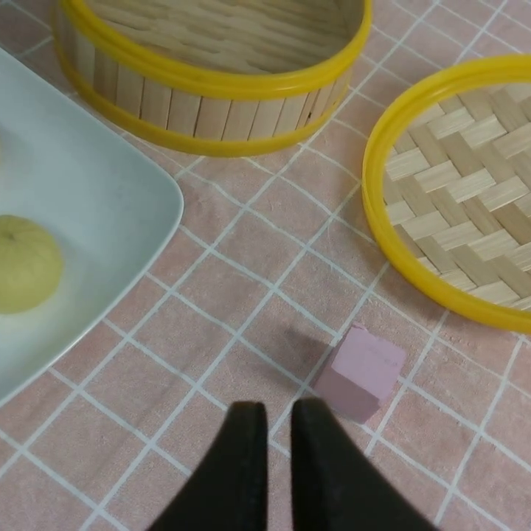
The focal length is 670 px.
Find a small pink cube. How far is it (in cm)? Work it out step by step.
Position in the image: (355, 384)
Edge pixels: (329, 357), (392, 393)
Apparent size = sqrt((392 - 329)^2 + (393 - 357)^2) = 73 px
Real size: about 3.8 cm
Distance from the camera = focal length * real size / apparent size = 670 * 3.8 / 73 = 34.9 cm
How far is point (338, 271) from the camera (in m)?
0.431
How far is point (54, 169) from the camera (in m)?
0.427
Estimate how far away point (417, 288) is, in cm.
43.0
